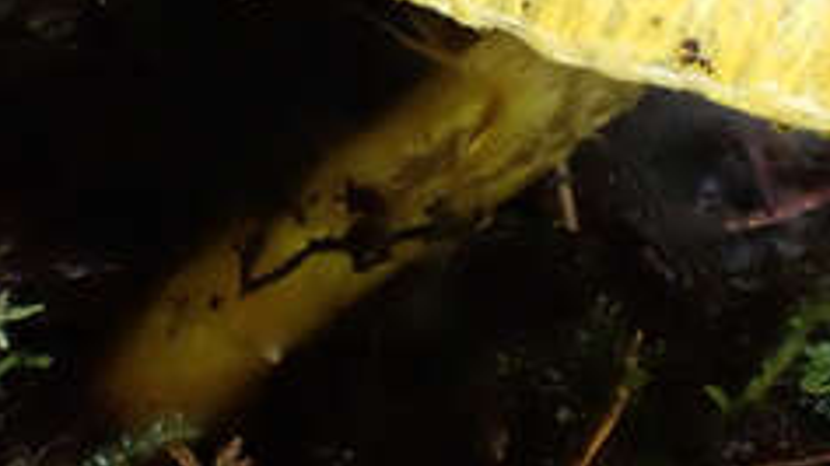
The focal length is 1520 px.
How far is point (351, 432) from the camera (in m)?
0.06
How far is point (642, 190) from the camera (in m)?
0.07
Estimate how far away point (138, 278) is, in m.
0.06
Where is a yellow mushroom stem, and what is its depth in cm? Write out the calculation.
Position in the image: (355, 225)
Opposite edges: (110, 408), (586, 71)
Apparent size = √((586 - 110)² + (408 - 71)²) = 583 px
Actual size ≈ 2.2 cm
Depth = focal length · actual size / apparent size = 1520 · 2.2 / 583 = 5.7 cm
